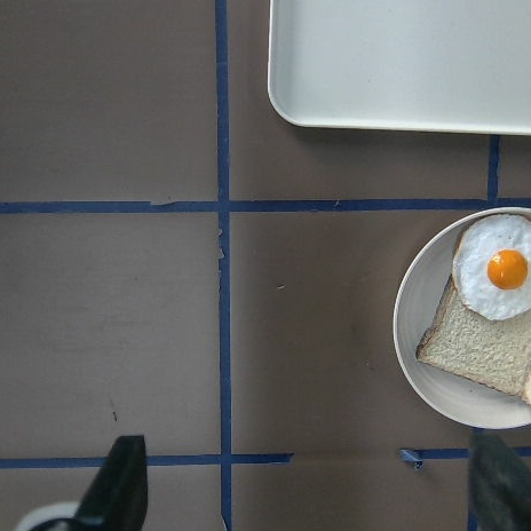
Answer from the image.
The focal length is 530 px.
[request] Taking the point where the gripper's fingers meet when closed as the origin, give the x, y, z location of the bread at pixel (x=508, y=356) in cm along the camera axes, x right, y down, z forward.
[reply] 20.8, 3.0, 31.4
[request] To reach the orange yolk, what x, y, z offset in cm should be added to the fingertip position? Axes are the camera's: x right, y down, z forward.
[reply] 19.3, -5.0, 28.5
